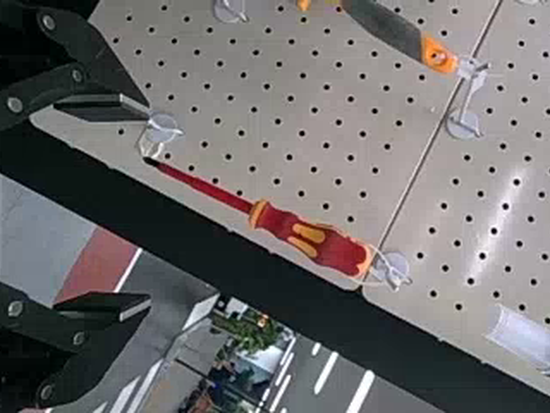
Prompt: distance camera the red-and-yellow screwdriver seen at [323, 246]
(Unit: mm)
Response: 281 millimeters

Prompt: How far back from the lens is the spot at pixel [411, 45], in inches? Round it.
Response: 12 inches

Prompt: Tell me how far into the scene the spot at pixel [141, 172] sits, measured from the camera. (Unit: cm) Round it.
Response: 41 centimeters

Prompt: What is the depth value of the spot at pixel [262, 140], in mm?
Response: 401 millimeters

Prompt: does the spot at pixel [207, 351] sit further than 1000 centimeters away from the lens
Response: No

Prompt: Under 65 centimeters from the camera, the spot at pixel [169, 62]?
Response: Yes

